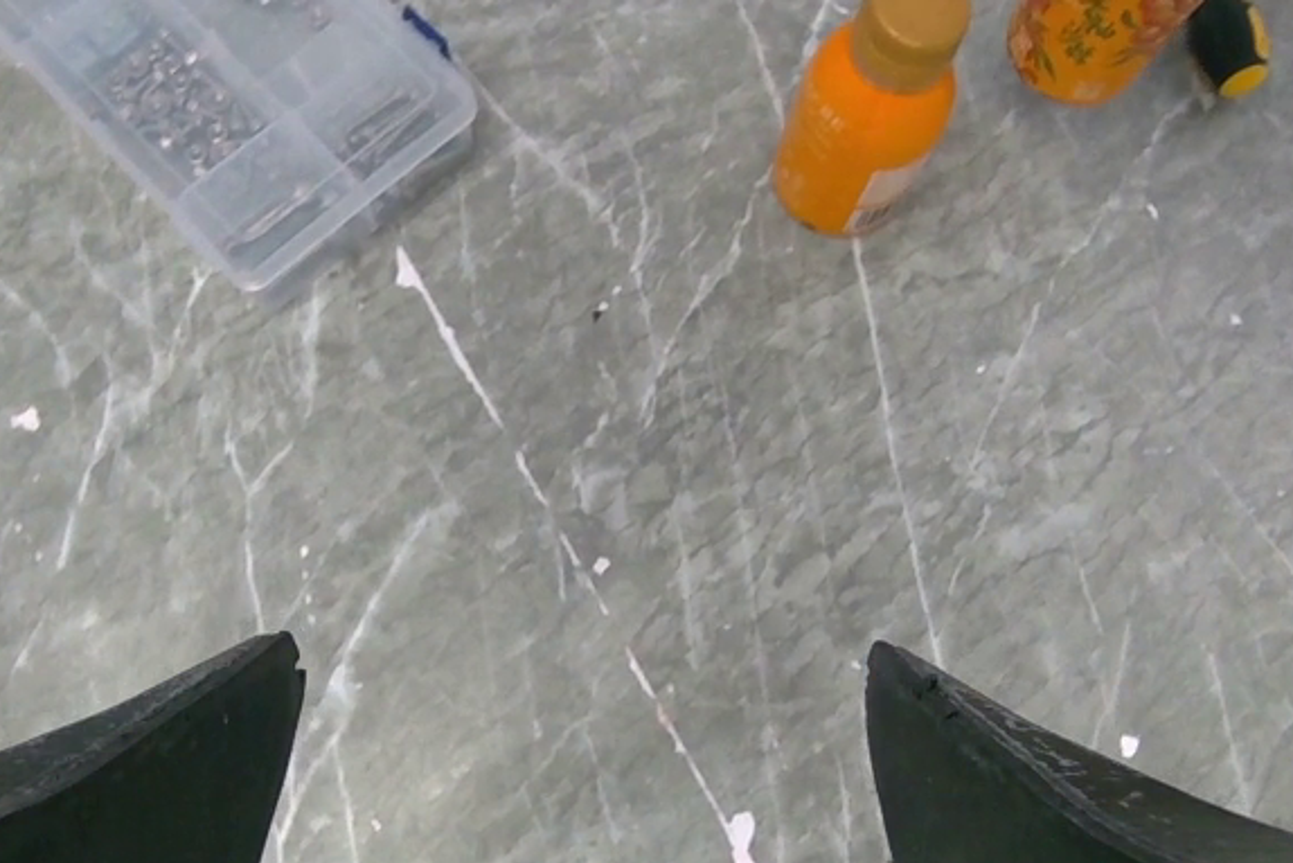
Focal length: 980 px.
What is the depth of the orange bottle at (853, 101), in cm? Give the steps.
Physical size ≈ 6.1 cm
Edge pixels: (801, 82), (941, 134)
Apparent size = √((941 - 801)² + (134 - 82)²) = 149 px
Distance = focal length × physical size / apparent size = 980 × 6.1 / 149 = 40.1 cm
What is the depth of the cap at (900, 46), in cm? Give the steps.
Physical size ≈ 3.8 cm
Edge pixels: (854, 46), (958, 46)
Apparent size = 958 - 854 = 104 px
Distance = focal length × physical size / apparent size = 980 × 3.8 / 104 = 35.8 cm
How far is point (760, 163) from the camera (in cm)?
47.3
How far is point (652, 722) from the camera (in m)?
0.414
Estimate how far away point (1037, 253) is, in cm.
47.2
